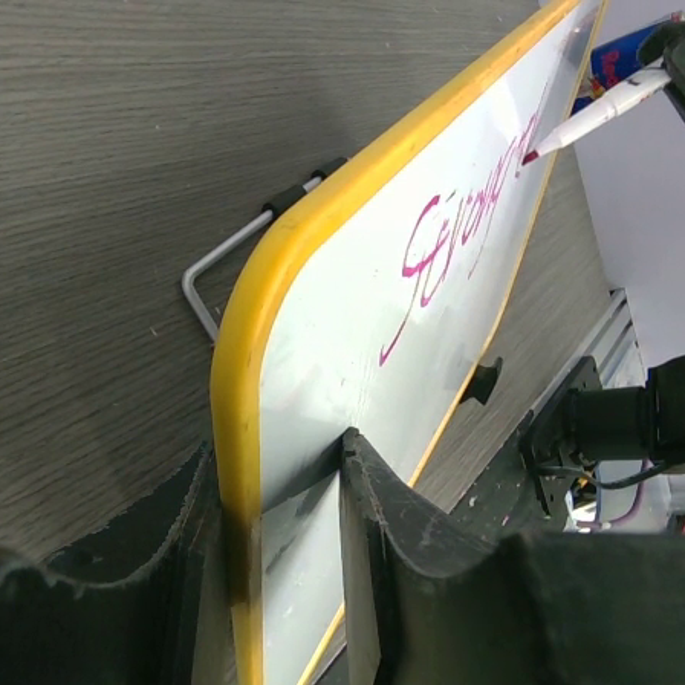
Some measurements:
**Which direction, left or right, aligns the end effector with the whiteboard @ (363, 314)? Reply in plain English.**
Looks like right.

**How far do I need to slide sideways to line up with the marker @ (649, 80) (cm)? Reply in plain English.**
It comes to 13.1 centimetres right.

**How deep is the marker @ (649, 80) relative to the fingertips, in the gripper's pointing direction (cm)? Reply in plain English.**
Approx. 13.5 centimetres.

